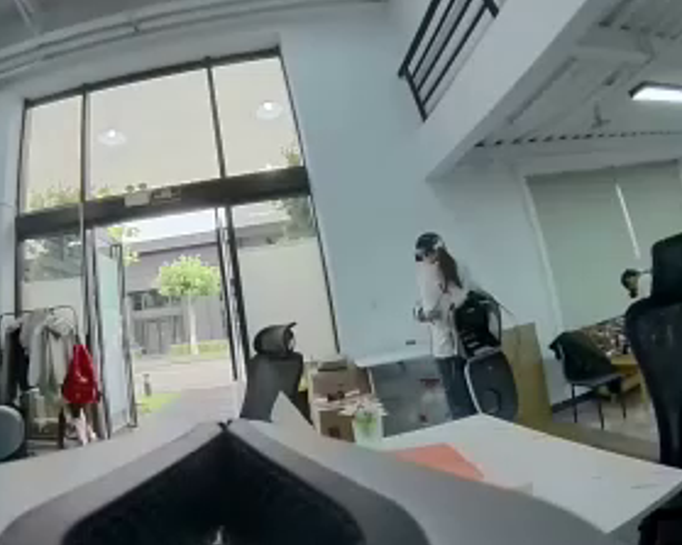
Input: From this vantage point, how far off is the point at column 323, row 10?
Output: 3.77 m.
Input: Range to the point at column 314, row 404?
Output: 2.84 m.
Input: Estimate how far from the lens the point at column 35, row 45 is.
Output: 2.73 m.
